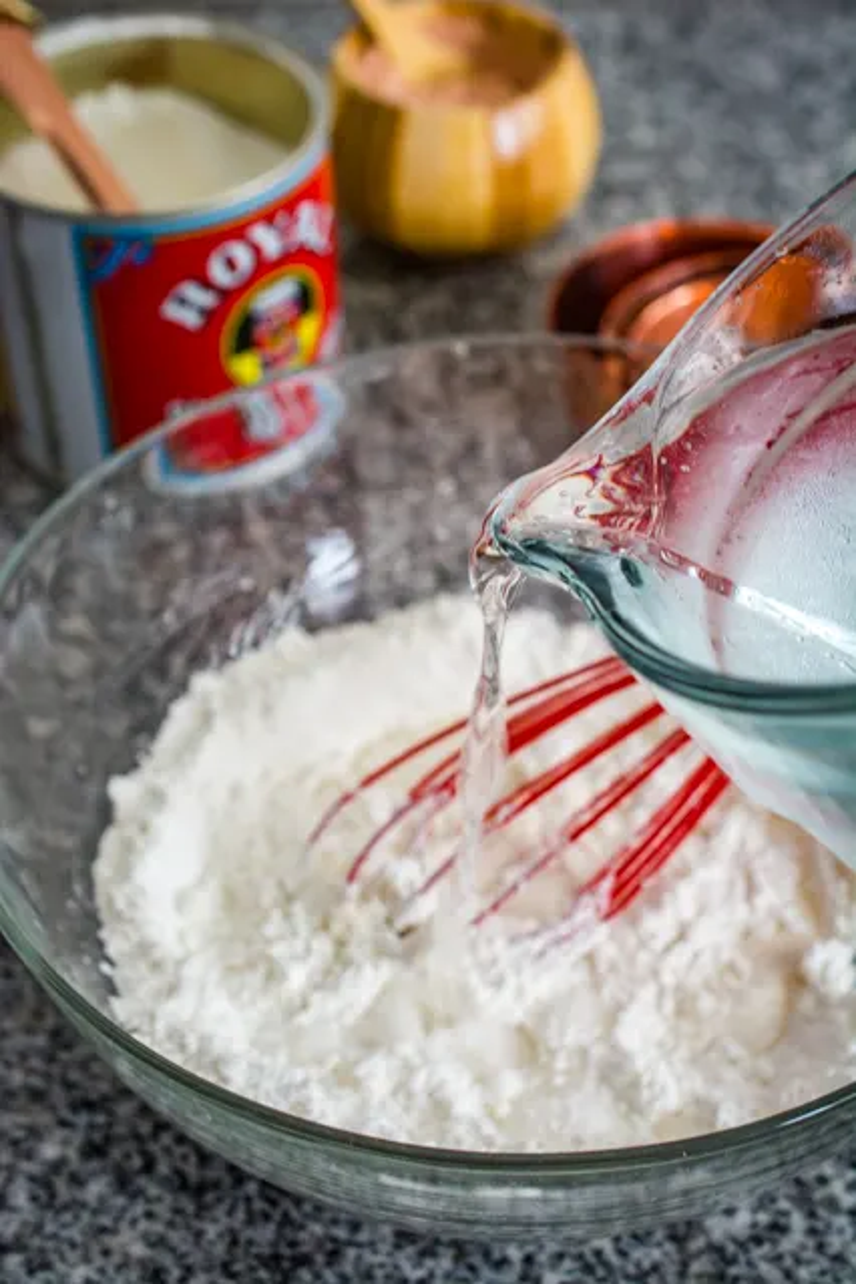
> How wide must the gripper open to fit around the red label on tin in cm?
~8.6cm
> How wide must the gripper open to fit around the red whisk in cm?
~6.3cm
